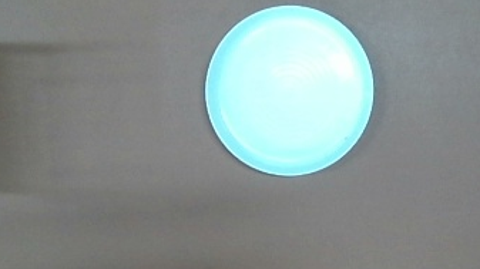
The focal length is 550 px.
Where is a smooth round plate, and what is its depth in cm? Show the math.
Location: (289, 80)
Endpoints: (289, 6), (289, 175)
Span in the image = 175 − 6 = 169 px
Physical span ≈ 18.6 cm
Distance from the camera = focal length × physical span / span in the image = 550 × 18.6 / 169 = 60.5 cm
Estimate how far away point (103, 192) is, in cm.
64.4
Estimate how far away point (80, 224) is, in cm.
65.1
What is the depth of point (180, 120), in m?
0.63
